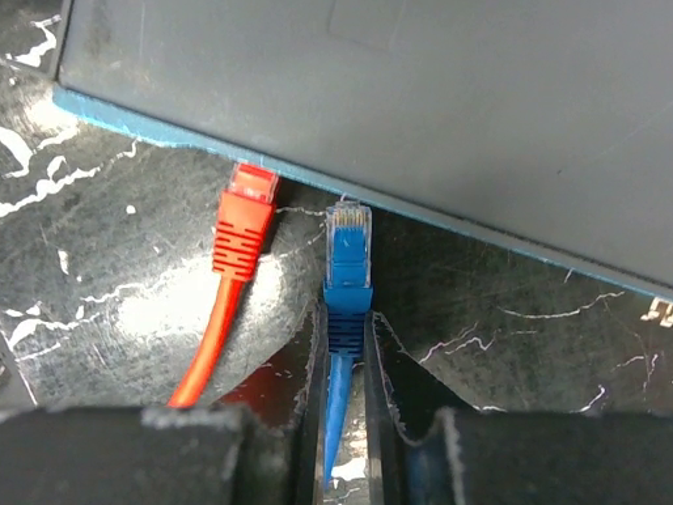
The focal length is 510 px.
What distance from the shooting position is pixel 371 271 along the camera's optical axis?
15.4 cm

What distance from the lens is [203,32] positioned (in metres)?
0.10

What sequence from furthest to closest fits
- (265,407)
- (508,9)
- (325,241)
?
(325,241), (508,9), (265,407)

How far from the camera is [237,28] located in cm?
10.1

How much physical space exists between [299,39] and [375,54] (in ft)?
0.05

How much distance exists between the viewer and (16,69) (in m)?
0.15

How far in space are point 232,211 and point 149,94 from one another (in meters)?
0.04

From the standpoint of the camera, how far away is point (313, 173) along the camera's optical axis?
0.11m

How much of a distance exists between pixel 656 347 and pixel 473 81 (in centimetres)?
11.2

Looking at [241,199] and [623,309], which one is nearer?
[241,199]

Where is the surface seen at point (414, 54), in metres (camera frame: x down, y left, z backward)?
(-0.040, -0.016, -0.102)

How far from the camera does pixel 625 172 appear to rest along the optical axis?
10.5cm

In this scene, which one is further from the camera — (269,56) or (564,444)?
(269,56)

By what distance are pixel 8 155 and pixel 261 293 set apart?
83 mm

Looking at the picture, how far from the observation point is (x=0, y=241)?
6.08 inches

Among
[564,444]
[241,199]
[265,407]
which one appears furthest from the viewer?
[241,199]

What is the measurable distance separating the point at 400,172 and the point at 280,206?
0.05 metres

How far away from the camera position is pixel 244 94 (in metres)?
0.10

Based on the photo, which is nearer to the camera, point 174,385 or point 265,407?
point 265,407

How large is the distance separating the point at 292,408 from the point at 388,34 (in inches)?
2.87

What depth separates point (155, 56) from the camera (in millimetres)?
103

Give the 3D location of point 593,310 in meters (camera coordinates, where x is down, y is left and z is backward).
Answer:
(0.018, -0.080, -0.155)

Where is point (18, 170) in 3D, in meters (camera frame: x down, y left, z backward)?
(-0.024, 0.092, -0.151)
